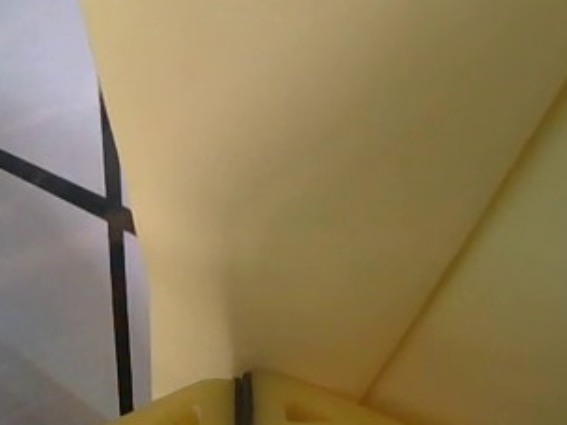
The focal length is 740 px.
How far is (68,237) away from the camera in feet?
0.404

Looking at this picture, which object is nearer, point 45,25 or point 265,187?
point 265,187

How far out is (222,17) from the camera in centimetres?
8.2

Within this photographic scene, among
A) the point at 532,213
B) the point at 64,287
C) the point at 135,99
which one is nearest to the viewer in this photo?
the point at 532,213

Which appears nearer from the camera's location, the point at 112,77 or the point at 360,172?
the point at 360,172

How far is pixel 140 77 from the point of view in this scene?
0.096 m

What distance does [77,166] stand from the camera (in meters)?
0.115

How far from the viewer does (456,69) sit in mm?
66

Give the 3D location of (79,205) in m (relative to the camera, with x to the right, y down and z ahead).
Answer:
(-0.033, -0.001, 0.118)

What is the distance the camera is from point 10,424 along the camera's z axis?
0.164m

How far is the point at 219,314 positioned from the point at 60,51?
0.046 m

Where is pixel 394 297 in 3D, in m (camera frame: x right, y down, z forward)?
(0.012, 0.009, 0.080)

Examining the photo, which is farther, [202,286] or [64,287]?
[64,287]

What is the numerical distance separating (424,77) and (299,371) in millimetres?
42

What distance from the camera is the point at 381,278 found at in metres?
0.080

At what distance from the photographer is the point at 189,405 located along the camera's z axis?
0.083m

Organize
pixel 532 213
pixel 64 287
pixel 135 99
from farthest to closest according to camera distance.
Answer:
1. pixel 64 287
2. pixel 135 99
3. pixel 532 213

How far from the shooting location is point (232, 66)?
8.4 cm

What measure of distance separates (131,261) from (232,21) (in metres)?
0.046

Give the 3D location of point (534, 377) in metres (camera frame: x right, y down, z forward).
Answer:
(0.023, 0.015, 0.073)

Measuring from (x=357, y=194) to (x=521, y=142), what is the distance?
19 millimetres
